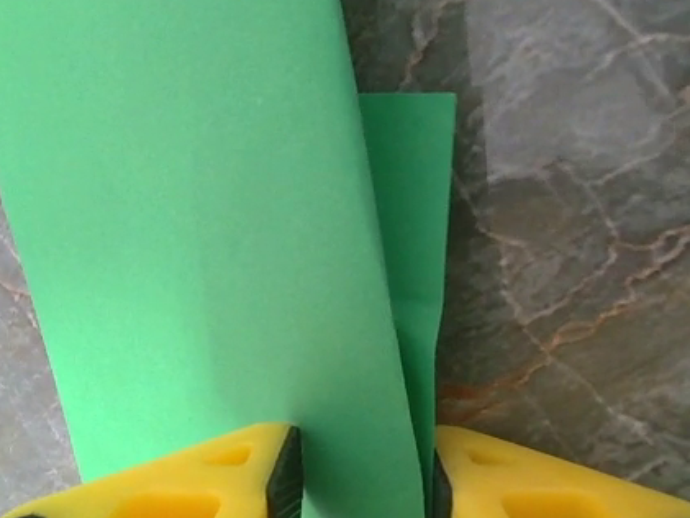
What's the camera's distance to the surface at (418, 451), in inches? Answer in a sentence. By my estimate, the surface at (418, 451) is 3 inches from the camera.
Please tell me the depth of the surface at (551, 153) as seen from the camera. Report lengths in inches. Answer in a sentence. The depth at the surface at (551, 153) is 3 inches.
Distance of the surface at (279, 58) from the lens, in inches? Answer in a sentence. The distance between the camera and the surface at (279, 58) comes out to 3 inches.
Need depth of the surface at (443, 468) from the camera. Report lengths in inches. Answer in a sentence. In camera coordinates, the surface at (443, 468) has a depth of 3 inches.
